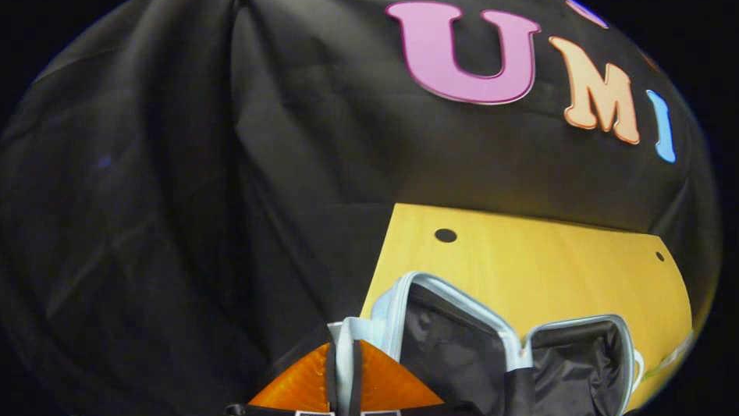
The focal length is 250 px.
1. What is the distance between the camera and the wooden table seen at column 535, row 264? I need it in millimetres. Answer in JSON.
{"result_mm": 444}
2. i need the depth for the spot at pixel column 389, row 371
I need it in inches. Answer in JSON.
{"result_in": 3.6}
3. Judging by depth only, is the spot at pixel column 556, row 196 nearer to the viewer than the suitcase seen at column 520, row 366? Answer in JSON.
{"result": false}
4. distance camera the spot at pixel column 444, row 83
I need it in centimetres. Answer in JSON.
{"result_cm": 45.3}
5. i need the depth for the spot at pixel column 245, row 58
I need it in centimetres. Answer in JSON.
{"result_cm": 43.4}
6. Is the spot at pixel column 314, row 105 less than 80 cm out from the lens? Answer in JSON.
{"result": true}
